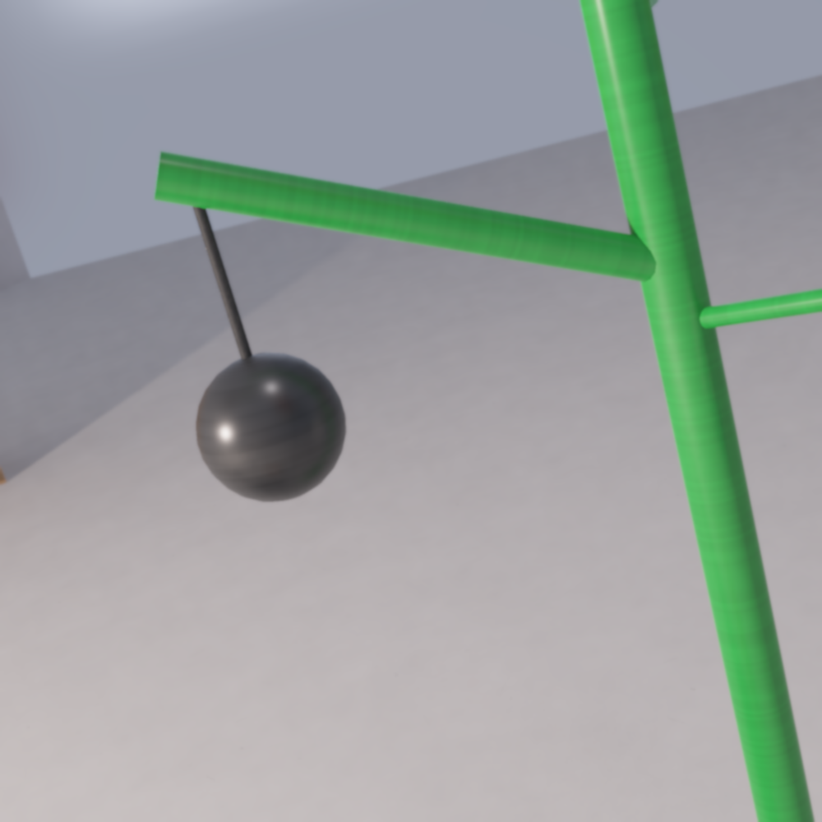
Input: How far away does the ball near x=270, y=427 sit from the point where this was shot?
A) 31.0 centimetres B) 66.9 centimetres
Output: A) 31.0 centimetres
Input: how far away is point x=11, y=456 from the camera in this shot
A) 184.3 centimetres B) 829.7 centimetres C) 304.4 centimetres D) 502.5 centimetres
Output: A) 184.3 centimetres
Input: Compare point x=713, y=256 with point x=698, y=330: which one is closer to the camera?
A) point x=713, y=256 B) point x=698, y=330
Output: B) point x=698, y=330
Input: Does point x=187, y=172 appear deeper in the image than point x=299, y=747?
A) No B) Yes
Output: A) No
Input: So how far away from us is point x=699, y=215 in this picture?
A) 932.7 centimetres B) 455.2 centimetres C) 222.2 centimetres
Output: C) 222.2 centimetres
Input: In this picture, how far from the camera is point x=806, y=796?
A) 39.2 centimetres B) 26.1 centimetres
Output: A) 39.2 centimetres
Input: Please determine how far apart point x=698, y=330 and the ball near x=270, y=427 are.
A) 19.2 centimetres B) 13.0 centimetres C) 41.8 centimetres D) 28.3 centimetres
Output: B) 13.0 centimetres
